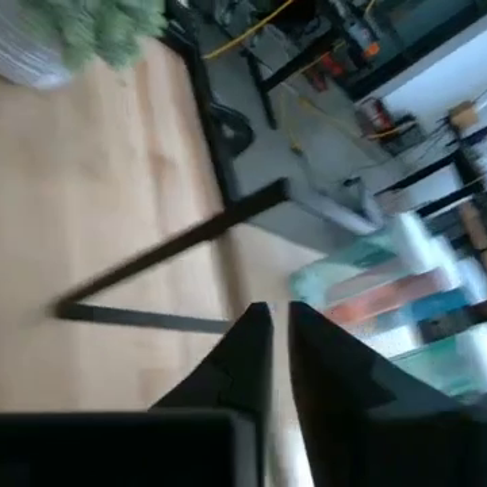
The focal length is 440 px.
> Going to the green plant and then back again, does the gripper move rightward first, in the camera's view?
no
> From the wrist camera's view, if the gripper slides left, is it moving toward or away from the green plant?
toward
